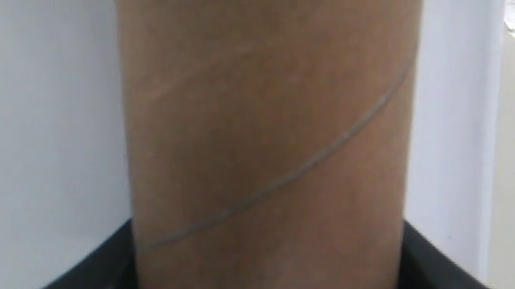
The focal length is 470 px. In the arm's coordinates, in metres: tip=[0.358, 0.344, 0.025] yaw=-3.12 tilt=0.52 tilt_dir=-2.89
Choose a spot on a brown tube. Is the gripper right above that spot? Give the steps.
Brown tube: at (269, 13)
Spot straight below the gripper: (221, 194)
Offset right in the image ~ -0.023 m, ignoring height (the point only appears right of the landing spot because of the viewpoint)
Offset up in the image ~ 0.058 m
Image right, in the arm's axes = (cos(yaw), sin(yaw)) = (cos(-3.12), sin(-3.12)) = (-1.000, -0.022)
Image up, in the arm's axes = (-sin(yaw), cos(yaw)) = (0.022, -1.000)
Move = offset right * image right + offset up * image up = -0.023 * (-1.000, -0.022) + 0.058 * (0.022, -1.000) = (0.024, -0.057) m
Target = tip + move = (0.358, 0.344) + (0.024, -0.057) = (0.382, 0.287) m
Distance to move = sqrt(0.024**2 + (-0.057)**2) = 0.062 m
Lined up (within 0.02 m)? 0.062 >= 0.02, so no
